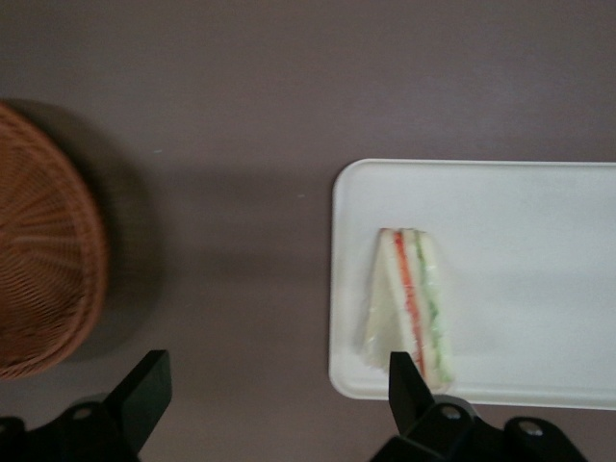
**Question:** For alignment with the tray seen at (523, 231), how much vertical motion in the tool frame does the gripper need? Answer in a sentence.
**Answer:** Nudge it 0.022 meters up.

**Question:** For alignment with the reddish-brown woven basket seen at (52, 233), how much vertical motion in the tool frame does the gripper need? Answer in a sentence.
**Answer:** Nudge it 0.018 meters up.

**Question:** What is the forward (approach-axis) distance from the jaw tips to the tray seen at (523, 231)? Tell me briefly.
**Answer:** Approximately 0.213 meters.

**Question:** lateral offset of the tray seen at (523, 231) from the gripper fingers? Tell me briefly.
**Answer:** 0.226 meters to the right, approximately.

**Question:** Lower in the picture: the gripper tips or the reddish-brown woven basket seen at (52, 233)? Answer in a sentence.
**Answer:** In the picture, the gripper tips appear lower than the reddish-brown woven basket seen at (52, 233).

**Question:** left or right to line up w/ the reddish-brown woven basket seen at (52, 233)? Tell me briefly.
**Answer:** The reddish-brown woven basket seen at (52, 233)? left.

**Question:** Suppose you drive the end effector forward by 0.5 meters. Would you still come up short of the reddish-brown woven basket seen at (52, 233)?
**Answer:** no

